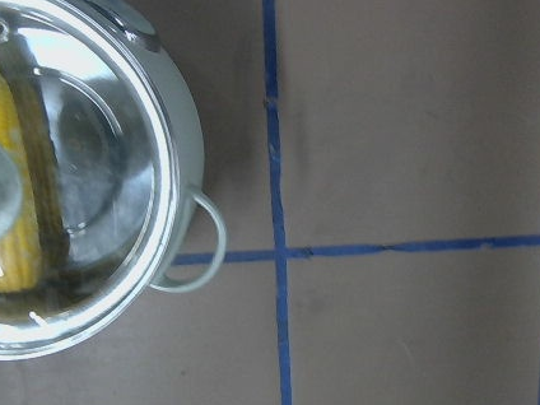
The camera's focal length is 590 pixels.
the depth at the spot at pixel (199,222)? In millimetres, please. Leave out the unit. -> 507
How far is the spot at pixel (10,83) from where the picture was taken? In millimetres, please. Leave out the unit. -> 409
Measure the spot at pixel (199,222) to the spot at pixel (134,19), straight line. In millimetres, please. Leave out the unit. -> 183
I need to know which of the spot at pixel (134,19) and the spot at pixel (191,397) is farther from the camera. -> spot at pixel (191,397)
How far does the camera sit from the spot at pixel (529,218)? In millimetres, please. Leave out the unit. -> 508
